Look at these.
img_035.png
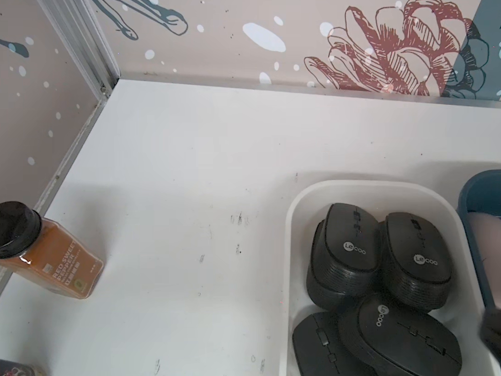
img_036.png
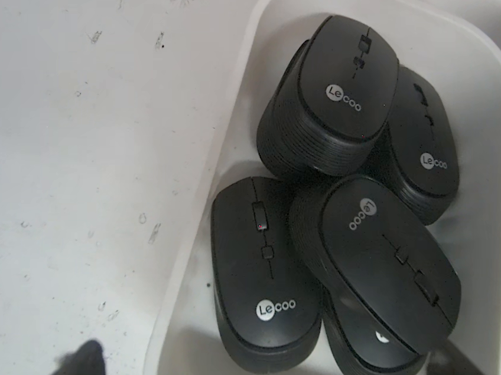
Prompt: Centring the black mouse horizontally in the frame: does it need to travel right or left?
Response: Left

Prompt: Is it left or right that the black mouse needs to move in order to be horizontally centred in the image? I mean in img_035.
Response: Left

